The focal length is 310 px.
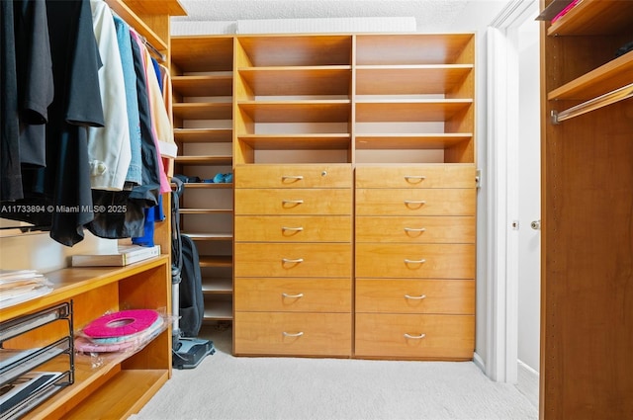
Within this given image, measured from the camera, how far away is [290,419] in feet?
4.67

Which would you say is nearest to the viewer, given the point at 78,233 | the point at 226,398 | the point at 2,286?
the point at 2,286

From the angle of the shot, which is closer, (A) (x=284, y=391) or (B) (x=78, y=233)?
(B) (x=78, y=233)

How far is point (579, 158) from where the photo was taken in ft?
3.41

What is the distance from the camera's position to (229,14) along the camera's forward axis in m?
2.18

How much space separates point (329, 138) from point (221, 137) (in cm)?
86

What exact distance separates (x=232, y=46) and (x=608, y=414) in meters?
2.51

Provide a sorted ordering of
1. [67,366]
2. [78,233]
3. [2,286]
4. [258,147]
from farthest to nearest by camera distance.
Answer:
[258,147] → [67,366] → [78,233] → [2,286]

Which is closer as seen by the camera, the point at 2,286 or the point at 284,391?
the point at 2,286

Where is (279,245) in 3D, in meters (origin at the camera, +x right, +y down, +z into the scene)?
(-0.23, 0.22, 1.96)

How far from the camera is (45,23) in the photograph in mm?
882

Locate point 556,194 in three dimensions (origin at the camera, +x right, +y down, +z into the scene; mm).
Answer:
(798, -53, 1044)

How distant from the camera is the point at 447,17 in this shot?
2.24m

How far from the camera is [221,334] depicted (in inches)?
91.8

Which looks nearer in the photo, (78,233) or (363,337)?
(78,233)

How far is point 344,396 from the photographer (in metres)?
1.58

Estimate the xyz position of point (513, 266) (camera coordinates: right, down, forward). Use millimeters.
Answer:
(1083, 309, 1723)

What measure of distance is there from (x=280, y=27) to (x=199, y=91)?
0.75m

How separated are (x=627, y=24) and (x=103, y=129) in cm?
172

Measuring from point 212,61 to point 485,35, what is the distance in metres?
1.79

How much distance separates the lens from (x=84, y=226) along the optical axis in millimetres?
1136

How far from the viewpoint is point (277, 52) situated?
2.10 m

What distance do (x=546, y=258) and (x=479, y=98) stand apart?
1.21 meters
